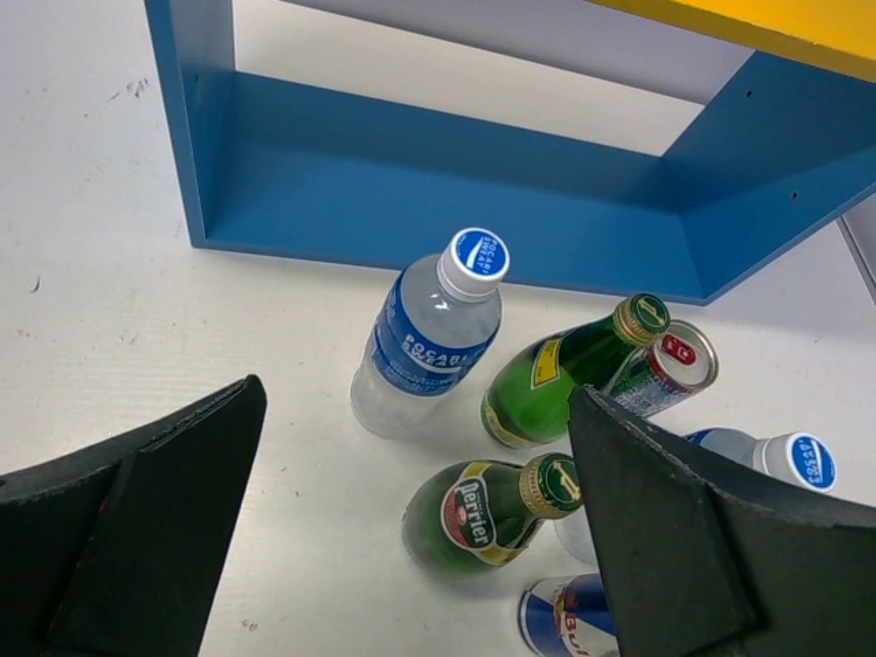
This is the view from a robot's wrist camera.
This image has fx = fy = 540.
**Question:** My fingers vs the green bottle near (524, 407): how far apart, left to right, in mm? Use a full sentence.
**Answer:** Compared with the fingertips, the green bottle near (524, 407) sits off to the side by 66 mm right.

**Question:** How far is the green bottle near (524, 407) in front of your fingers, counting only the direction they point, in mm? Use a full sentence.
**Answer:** To be level with the green bottle near (524, 407), the gripper must still advance 115 mm.

